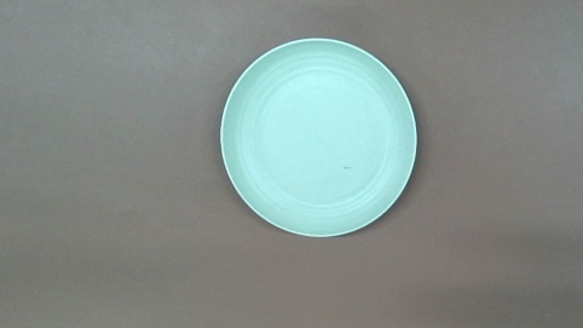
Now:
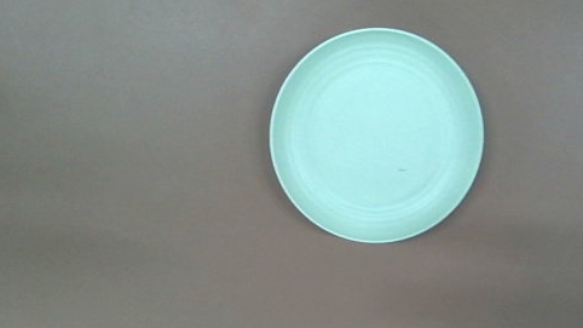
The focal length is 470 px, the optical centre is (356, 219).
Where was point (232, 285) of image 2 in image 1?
[200, 285]
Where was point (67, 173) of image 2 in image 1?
[40, 191]
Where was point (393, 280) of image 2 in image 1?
[349, 271]
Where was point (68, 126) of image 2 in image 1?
[39, 147]
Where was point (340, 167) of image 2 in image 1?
[290, 169]
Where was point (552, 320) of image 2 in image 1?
[502, 300]
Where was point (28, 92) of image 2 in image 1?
[0, 119]
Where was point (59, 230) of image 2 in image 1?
[37, 244]
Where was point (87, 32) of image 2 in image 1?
[50, 60]
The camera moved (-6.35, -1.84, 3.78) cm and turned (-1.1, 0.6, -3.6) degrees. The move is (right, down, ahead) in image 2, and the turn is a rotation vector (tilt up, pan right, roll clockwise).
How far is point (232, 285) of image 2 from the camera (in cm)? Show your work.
Same point in image 1: (200, 285)
Lens distortion: small
Corrected for the turn = (200, 285) rotated by (1.1, -0.6, 3.6) degrees = (191, 266)
Disparity in x = 191 − 232 = -41 px
Pixels from centre = 191 − 356 = -165 px
Depth = (focal length × move right − pixels from centre × move ahead) / disparity = (470 × (-6.35) − (-165) × 3.78) / (-41) = (-2984.5 − (-623.7)) / (-41) = -2360.8 / (-41) = 57.6 cm
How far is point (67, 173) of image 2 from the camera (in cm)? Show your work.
Same point in image 1: (40, 191)
Lens distortion: small
Corrected for the turn = (40, 191) rotated by (1.1, -0.6, 3.6) degrees = (35, 162)
Disparity in x = 35 − 67 = -32 px
Pixels from centre = 35 − 356 = -321 px
Depth = (focal length × move right − pixels from centre × move ahead) / disparity = (470 × (-6.35) − (-321) × 3.78) / (-32) = (-2984.5 − (-1213.38)) / (-32) = -1771.12 / (-32) = 55.3 cm
